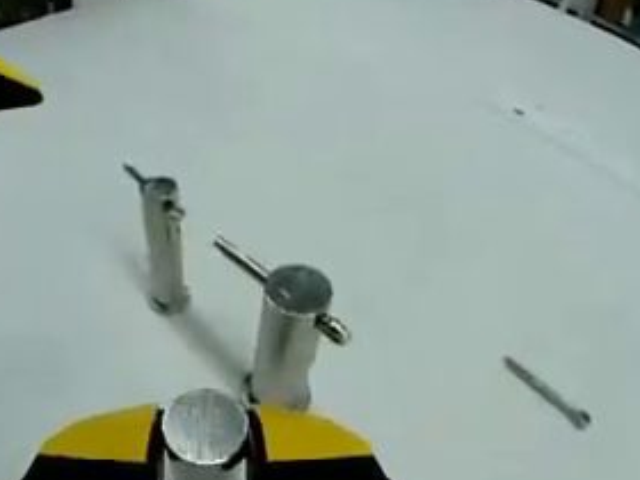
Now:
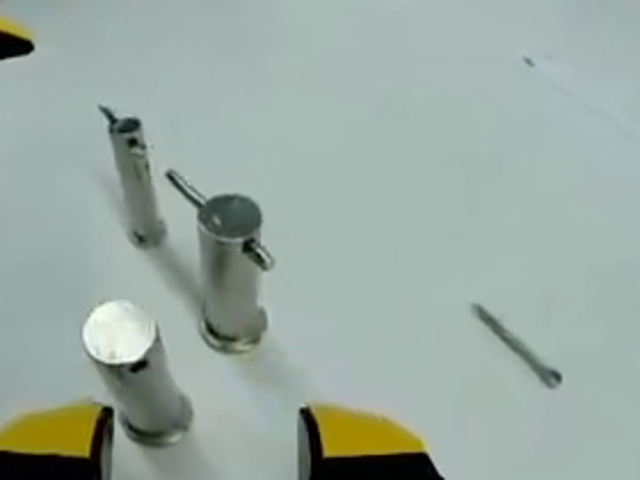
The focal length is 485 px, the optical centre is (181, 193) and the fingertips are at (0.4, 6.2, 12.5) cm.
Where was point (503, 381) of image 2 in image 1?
[534, 427]
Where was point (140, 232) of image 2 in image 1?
[162, 298]
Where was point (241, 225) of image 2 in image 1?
[310, 299]
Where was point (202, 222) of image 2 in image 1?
[269, 297]
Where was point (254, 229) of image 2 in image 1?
[325, 303]
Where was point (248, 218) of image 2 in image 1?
[318, 291]
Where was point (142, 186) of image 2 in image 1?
[170, 250]
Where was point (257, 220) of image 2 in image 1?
[327, 293]
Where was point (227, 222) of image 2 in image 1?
[296, 296]
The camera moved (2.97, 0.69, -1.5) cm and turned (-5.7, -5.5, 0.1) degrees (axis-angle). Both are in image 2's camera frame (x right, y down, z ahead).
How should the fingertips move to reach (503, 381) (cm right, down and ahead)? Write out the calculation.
In image 1: (534, 427)
Lens distortion: too large to triangulate
Depth ≈ 14.8 cm
Right of the camera ≈ 12.6 cm
Down from the camera ≈ 7.3 cm
Offset = (right, down, depth) − fingertips = (12.6, 7.3, 14.8) − (0.4, 6.2, 12.5) = (12.2, 1.1, 2.3) cm
Would closing now pinch that exact spot? no
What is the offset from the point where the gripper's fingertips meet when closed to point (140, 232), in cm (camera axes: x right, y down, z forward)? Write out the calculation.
In image 1: (162, 298)
Lens distortion: small
Without the rotation = (162, 298) rotated by (5.7, 5.5, -0.1) degrees = (209, 248)
Parallax in x = 209 − 140 = 69 px
Pixels from centre = 209 − 181 = 28 px
Depth = (focal length × move right − pixels from centre × move ahead) ÷ parallax = (485 × 2.97 − 28 × (-1.5)) ÷ 69 = (1440.45 − (-42)) ÷ 69 = 1482.45 ÷ 69 = 21.5 cm
Right of the camera = (x − centre x) × depth ÷ focal length = (140 − 181) × 21.5 ÷ 485 = -1.8 cm
Down from the camera = (y − centre y) × depth ÷ focal length = (232 − 193) × 21.5 ÷ 485 = 1.7 cm
Offset = (right, down, depth) − fingertips = (-1.8, 1.7, 21.5) − (0.4, 6.2, 12.5) = (-2.2, -4.5, 9.0) cm
Would closing now pinch that exact spot? no
